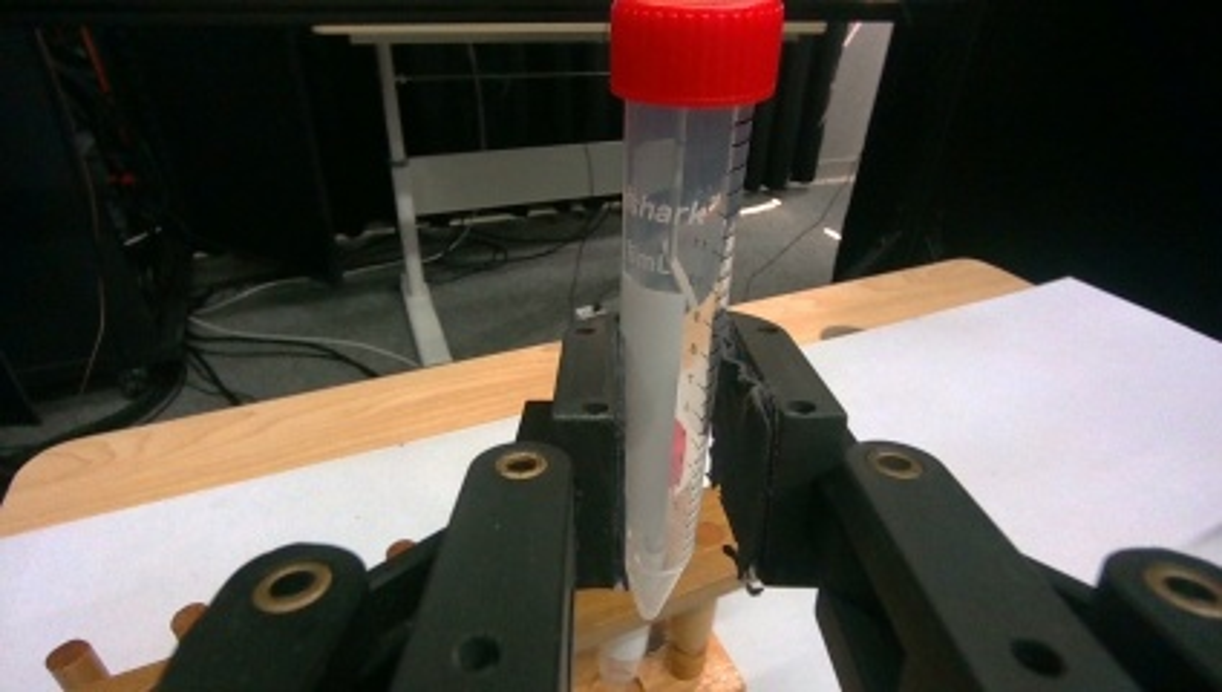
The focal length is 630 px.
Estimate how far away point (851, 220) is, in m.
1.531
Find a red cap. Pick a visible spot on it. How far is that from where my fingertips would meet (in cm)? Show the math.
Where the fingertips would meet: at (664, 388), depth ≈ 11.4 cm
Red cap: at (693, 47), depth ≈ 6.2 cm
Ahead = object depth − fingertip depth = 6.2 − 11.4 = -5.2 cm
Right of the fingertips ≈ -0.1 cm
Down from the fingertips ≈ -3.7 cm
Straight-line distance = √(ahead² + right² + down²) = √((-5.2)² + (-0.1)² + (-3.7)²) = 6.4 cm
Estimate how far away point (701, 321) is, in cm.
8.0
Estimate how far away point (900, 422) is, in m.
0.386
